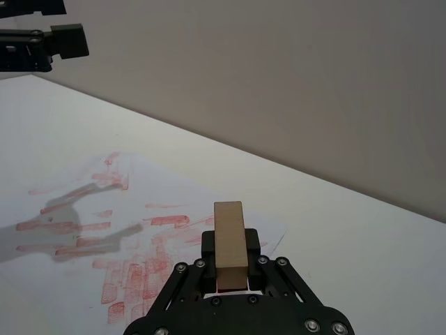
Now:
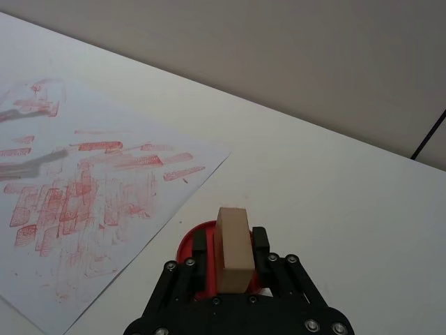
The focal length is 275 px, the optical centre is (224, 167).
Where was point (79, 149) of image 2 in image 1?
[151, 224]
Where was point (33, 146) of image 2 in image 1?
[112, 220]
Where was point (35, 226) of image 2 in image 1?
[122, 303]
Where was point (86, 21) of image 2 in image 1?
[146, 98]
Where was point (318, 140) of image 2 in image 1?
[370, 213]
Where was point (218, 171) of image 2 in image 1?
[279, 247]
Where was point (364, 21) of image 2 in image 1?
[409, 105]
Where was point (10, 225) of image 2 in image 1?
[102, 302]
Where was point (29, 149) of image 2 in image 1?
[109, 223]
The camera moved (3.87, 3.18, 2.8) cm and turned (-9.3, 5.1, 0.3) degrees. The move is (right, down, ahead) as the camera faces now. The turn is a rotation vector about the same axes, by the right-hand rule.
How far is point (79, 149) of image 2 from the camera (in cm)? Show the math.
In image 1: (151, 224)
Lens distortion: small
Corrected for the turn = (151, 224) rotated by (9.3, -5.1, -0.3) degrees = (126, 180)
Parallax in x = 126 − 79 = 47 px
Pixels from centre = 126 − 224 = -98 px
Depth = (focal length × move right − pixels from centre × move ahead) / parallax = (275 × 3.87 − (-98) × 2.8) / 47 = (1064.25 − (-274.4)) / 47 = 1338.65 / 47 = 28.5 cm
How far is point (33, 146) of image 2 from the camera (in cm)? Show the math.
In image 1: (112, 220)
Lens distortion: small
Corrected for the turn = (112, 220) rotated by (9.3, -5.1, -0.3) degrees = (85, 177)
Parallax in x = 85 − 33 = 52 px
Pixels from centre = 85 − 224 = -139 px
Depth = (focal length × move right − pixels from centre × move ahead) / parallax = (275 × 3.87 − (-139) × 2.8) / 52 = (1064.25 − (-389.2)) / 52 = 1453.45 / 52 = 28.0 cm
